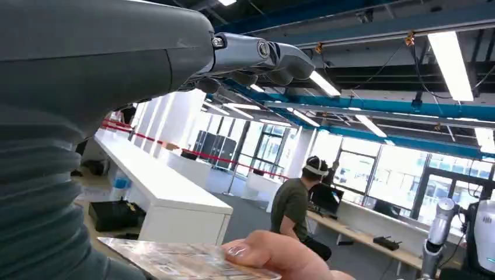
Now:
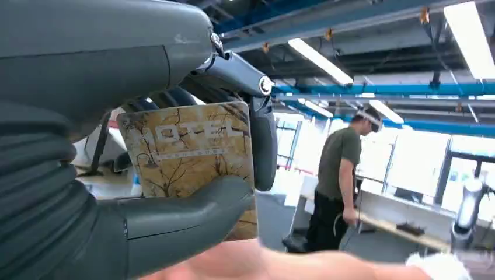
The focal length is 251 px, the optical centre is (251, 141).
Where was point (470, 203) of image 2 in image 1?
[441, 222]
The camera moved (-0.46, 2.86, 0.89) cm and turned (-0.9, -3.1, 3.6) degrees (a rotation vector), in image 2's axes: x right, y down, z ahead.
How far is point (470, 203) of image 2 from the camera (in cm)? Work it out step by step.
In image 1: (441, 222)
Lens distortion: small
Corrected for the turn = (441, 222) rotated by (0.9, 3.1, -3.6) degrees = (467, 208)
Disparity in y = 208 - 203 = 5 px, too small to triangulate
Depth: about 143.9 cm
